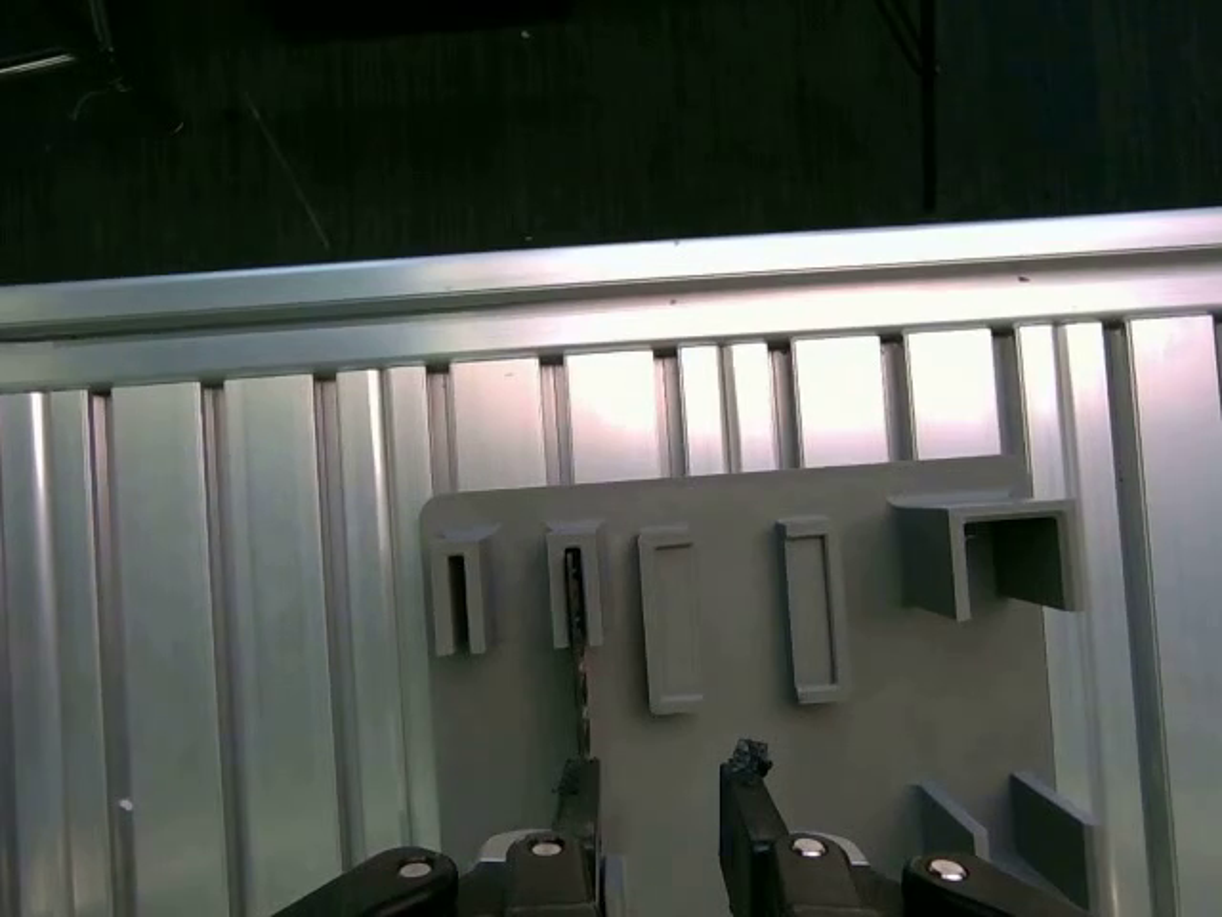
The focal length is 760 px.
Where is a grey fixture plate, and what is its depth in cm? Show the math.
Location: (875, 696)
Endpoints: (437, 713), (1044, 671)
Apparent size = sqrt((1044 - 437)**2 + (713 - 671)**2) = 608 px
Real size ~ 20.5 cm
Distance = focal length * real size / apparent size = 760 * 20.5 / 608 = 25.6 cm
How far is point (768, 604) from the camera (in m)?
0.253
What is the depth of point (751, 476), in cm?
25.5
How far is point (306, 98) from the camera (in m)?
1.109
